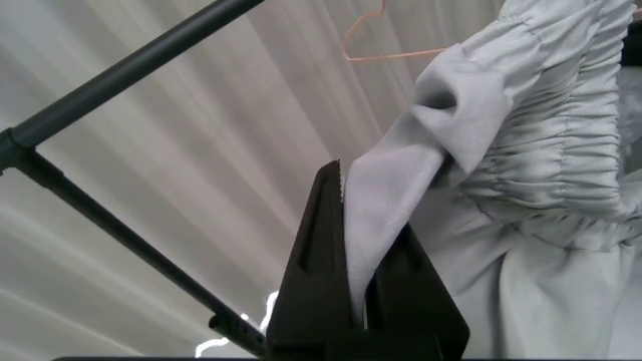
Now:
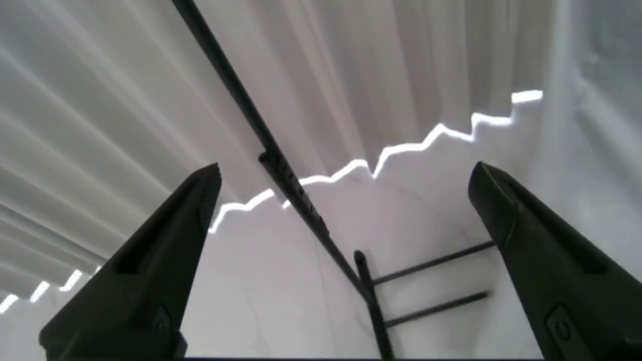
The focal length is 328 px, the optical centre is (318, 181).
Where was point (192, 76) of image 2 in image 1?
[141, 231]
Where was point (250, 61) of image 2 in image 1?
[196, 203]
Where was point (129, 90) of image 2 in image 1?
[79, 258]
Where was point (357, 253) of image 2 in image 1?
out of view
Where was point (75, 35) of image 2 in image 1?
[17, 223]
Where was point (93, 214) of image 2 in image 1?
out of view
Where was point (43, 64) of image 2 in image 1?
out of view
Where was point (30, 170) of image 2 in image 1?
out of view
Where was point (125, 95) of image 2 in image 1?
[75, 264]
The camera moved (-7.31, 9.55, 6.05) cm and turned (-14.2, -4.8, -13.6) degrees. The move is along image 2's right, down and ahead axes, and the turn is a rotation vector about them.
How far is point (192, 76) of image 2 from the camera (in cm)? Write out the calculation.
In image 1: (141, 231)
Lens distortion: small
Without the rotation = (141, 231) rotated by (14.2, 4.8, 13.6) degrees = (177, 111)
Parallax in y = 111 - 76 = 35 px
Pixels from centre = 111 - 181 = -70 px
Depth = (focal length × move down - pixels from centre × move ahead) / parallax = (328 × 9.55 - (-70) × 6.05) / 35 = (3132.4 - (-423.5)) / 35 = 3555.9 / 35 = 101.6 cm
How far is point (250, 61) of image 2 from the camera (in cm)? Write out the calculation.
In image 1: (196, 203)
Lens distortion: small
Without the rotation = (196, 203) rotated by (14.2, 4.8, 13.6) degrees = (232, 96)
Parallax in y = 96 - 61 = 35 px
Pixels from centre = 96 - 181 = -85 px
Depth = (focal length × move down - pixels from centre × move ahead) / parallax = (328 × 9.55 - (-85) × 6.05) / 35 = (3132.4 - (-514.25)) / 35 = 3646.65 / 35 = 104.2 cm
